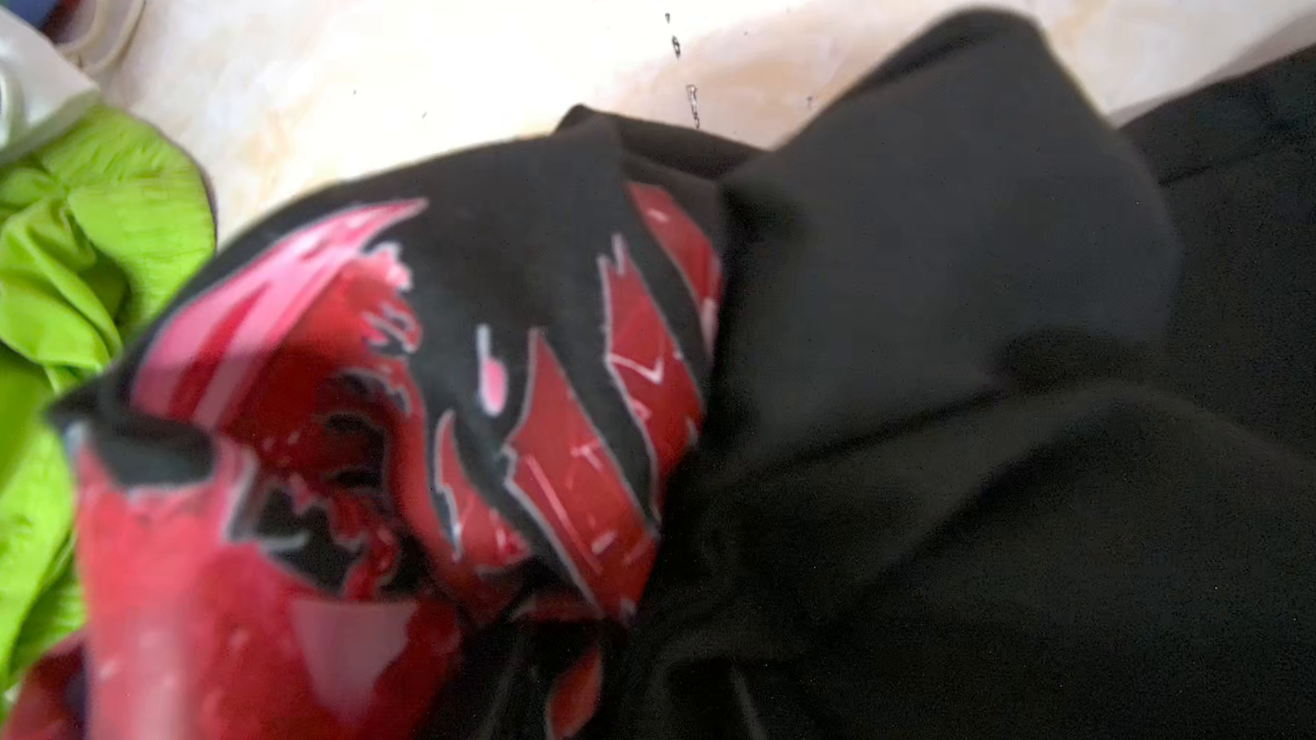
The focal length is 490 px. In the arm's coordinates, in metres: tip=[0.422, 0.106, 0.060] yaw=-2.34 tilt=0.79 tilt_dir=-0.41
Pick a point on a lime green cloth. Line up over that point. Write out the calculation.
Lime green cloth: pixel (58, 246)
Going straight down, the gripper lands at: (620, 607)
Gap right in the image ≈ -0.251 m
Gap up in the image ≈ 0.108 m
Image right, in the arm's axes = (cos(yaw), sin(yaw)) = (cos(-2.34), sin(-2.34)) = (-0.696, -0.718)
Image up, in the arm's axes = (-sin(yaw), cos(yaw)) = (0.718, -0.696)
Move = gap right · image right + gap up · image up = -0.251 · (-0.696, -0.718) + 0.108 · (0.718, -0.696) = (0.252, 0.105) m
New position = tip + move = (0.422, 0.106) + (0.252, 0.105) = (0.674, 0.211) m
Distance to move = √(0.252² + 0.105²) = 0.273 m
Lined up already (within 0.02 m)? 0.273 ≥ 0.02, so no
